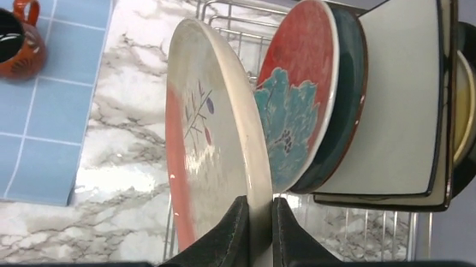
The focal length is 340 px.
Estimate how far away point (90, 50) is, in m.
0.46
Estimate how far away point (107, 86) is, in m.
0.46
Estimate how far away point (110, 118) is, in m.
0.46
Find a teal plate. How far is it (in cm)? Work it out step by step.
Location: (353, 64)
Edge pixels: (317, 188), (357, 18)
Size in pixels = √((357 - 317)² + (188 - 18)²) = 175 px
True size ≈ 16.9 cm
Depth = focal length · true size / size in pixels = 340 · 16.9 / 175 = 32.8 cm
